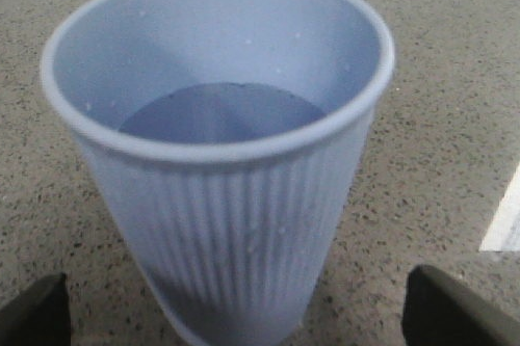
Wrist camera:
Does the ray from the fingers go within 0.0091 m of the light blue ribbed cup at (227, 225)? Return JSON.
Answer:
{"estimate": false}
